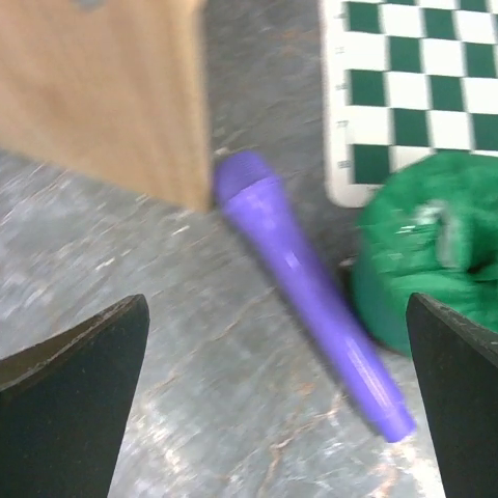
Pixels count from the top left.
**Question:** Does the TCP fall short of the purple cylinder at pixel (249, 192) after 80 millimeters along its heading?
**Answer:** Yes

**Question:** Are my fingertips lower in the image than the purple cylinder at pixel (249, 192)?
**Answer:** Yes

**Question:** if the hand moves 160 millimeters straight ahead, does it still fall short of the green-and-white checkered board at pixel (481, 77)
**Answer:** Yes

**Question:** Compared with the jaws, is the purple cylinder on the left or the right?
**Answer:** left

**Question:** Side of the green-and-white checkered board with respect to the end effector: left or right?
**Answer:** right

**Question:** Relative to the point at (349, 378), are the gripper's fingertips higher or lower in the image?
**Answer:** Higher

